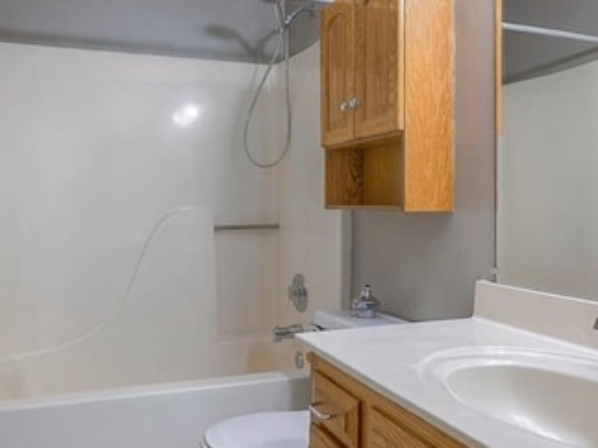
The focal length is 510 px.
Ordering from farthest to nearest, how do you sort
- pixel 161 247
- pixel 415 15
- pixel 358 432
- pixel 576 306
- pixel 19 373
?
pixel 161 247
pixel 19 373
pixel 415 15
pixel 576 306
pixel 358 432

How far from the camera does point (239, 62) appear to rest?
282 cm

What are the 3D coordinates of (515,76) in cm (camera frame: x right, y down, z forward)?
(55, -38, 138)

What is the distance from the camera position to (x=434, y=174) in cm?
154

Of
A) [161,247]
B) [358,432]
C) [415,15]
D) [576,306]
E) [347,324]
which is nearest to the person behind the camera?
[358,432]

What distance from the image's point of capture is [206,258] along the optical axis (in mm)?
2684

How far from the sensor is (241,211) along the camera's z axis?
2811 mm

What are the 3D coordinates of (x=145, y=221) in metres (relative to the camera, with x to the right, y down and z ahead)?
(-0.81, -0.01, 2.60)

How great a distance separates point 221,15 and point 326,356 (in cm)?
225

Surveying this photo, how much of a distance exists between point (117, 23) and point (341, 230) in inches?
62.0

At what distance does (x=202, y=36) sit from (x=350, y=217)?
135 cm

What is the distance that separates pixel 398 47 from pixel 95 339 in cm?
191

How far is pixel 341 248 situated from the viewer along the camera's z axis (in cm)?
221

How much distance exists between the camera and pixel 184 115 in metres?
2.69

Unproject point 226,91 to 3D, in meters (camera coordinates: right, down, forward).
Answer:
(-0.40, -0.71, 2.77)

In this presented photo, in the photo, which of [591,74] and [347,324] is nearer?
[591,74]

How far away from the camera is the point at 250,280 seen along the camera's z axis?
2830 millimetres

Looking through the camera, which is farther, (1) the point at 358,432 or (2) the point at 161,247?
(2) the point at 161,247

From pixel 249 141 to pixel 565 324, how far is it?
197 centimetres

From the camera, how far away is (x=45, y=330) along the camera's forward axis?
7.72ft

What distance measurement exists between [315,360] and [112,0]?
222 centimetres

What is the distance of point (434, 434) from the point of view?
80cm
